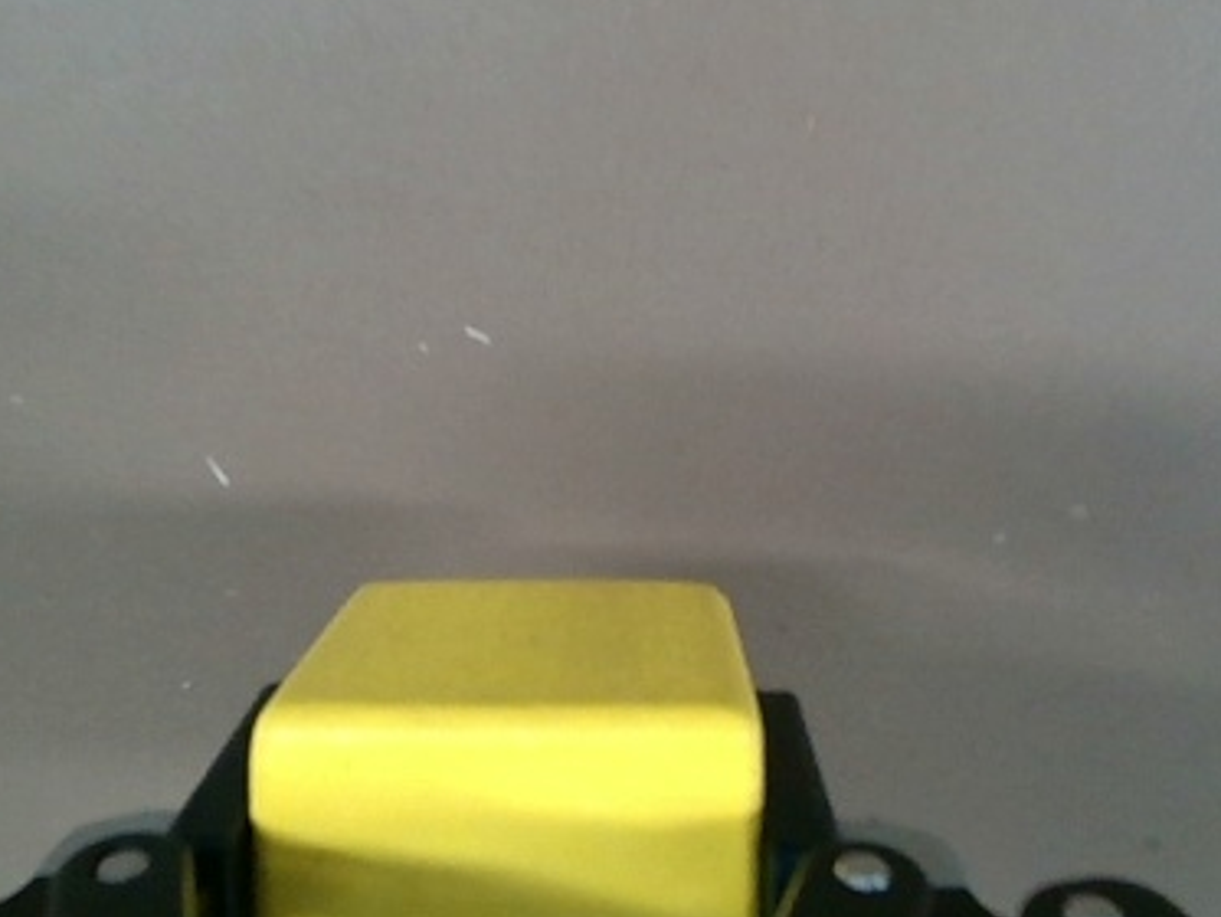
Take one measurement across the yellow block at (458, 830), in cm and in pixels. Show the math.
Real size ~ 4.8 cm
Endpoints: (256, 830), (754, 830)
Size in pixels = 754 - 256 = 498 px
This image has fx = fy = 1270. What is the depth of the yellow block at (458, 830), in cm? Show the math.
Distance from the camera = focal length * real size / size in pixels = 1270 * 4.8 / 498 = 12.2 cm
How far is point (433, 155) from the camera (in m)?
0.224
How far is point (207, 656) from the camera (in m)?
0.237
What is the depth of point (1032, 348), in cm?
22.9
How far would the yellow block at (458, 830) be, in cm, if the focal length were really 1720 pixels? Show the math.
Distance from the camera = focal length * real size / size in pixels = 1720 * 4.8 / 498 = 16.6 cm
